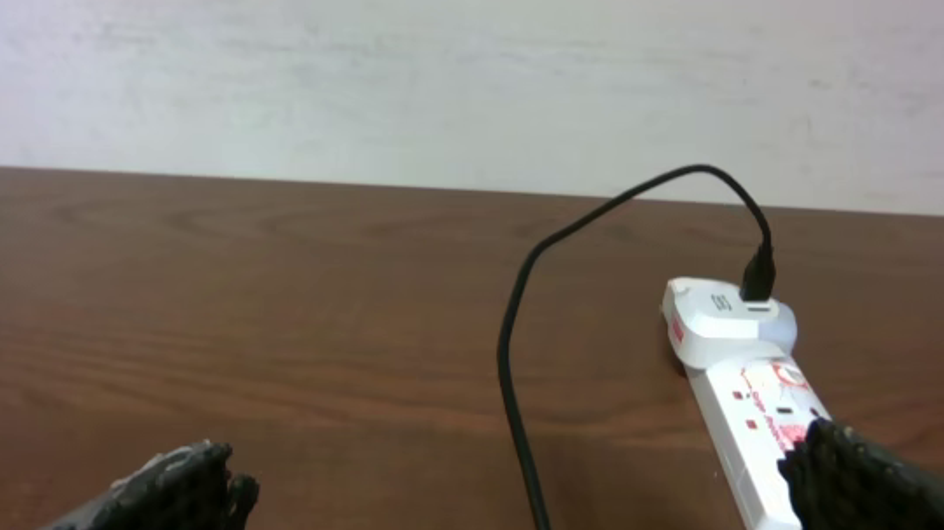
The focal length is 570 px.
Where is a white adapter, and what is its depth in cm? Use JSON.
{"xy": [731, 334], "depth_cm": 34.9}
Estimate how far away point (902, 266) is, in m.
0.507
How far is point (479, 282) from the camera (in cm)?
45.8
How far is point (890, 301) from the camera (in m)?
0.454
